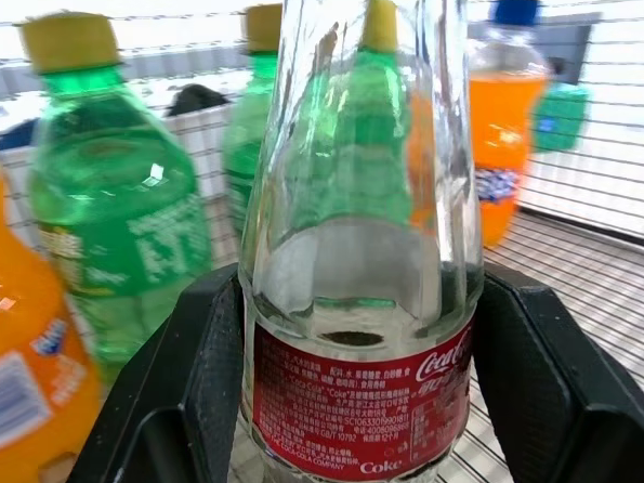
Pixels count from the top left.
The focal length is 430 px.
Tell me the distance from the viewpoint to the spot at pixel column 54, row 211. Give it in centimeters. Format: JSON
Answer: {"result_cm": 13.8}
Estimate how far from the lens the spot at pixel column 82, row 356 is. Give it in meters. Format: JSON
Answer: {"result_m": 0.152}
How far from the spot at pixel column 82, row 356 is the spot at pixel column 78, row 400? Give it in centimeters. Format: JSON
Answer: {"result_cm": 1.5}
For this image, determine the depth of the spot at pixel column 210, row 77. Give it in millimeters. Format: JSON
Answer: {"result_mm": 601}
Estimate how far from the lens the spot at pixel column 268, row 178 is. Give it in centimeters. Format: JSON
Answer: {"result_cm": 8.2}
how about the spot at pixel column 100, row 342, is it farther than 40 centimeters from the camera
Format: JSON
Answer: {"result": false}
